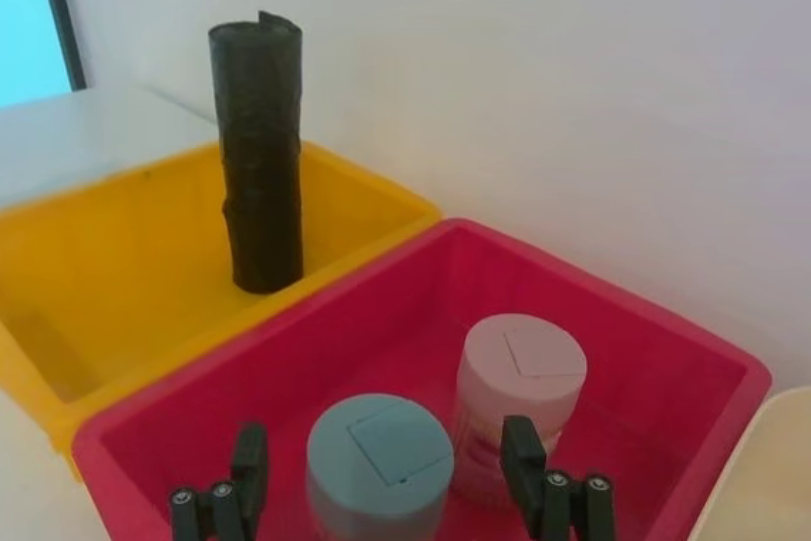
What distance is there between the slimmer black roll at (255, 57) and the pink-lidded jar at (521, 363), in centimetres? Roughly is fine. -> Straight line: 20 centimetres.
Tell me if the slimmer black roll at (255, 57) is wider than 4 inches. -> nope
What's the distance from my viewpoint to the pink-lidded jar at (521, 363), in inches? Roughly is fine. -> Estimated at 9 inches.
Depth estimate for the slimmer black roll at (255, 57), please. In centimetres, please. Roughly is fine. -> 28 centimetres from the camera.
